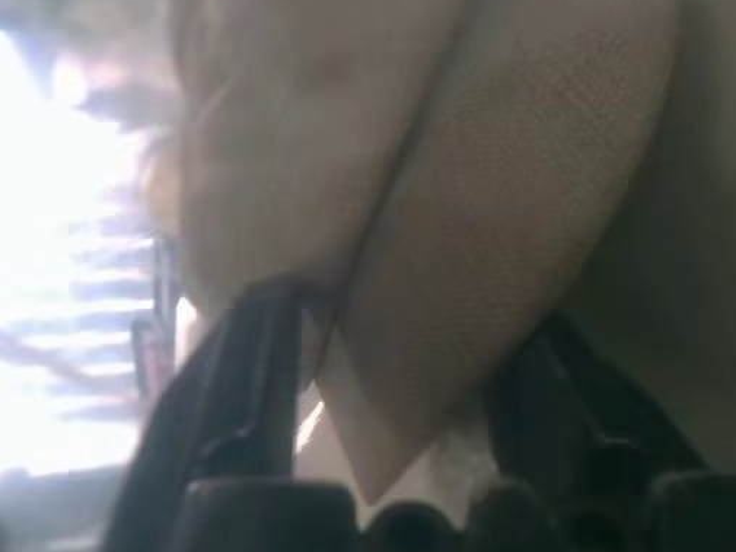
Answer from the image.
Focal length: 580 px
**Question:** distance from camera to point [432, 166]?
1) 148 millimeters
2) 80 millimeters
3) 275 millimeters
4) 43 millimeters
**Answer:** 2)

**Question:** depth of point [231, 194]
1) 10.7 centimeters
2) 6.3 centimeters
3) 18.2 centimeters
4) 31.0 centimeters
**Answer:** 1)

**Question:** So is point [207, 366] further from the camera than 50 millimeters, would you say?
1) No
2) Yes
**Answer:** 2)

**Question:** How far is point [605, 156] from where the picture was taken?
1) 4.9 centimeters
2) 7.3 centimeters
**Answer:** 2)

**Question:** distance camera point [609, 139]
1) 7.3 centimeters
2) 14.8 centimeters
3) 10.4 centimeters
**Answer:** 1)

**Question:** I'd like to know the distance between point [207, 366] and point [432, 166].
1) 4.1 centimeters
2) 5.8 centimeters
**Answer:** 1)

